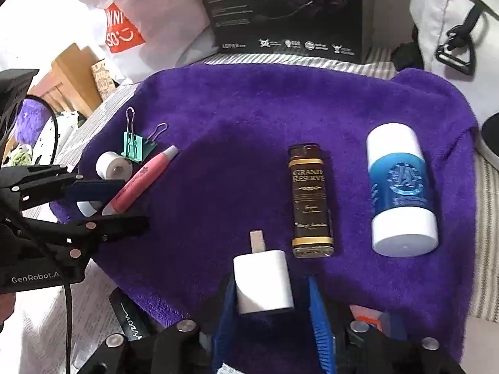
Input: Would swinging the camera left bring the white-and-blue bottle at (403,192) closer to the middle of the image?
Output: no
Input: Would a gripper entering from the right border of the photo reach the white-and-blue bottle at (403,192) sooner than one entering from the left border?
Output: yes
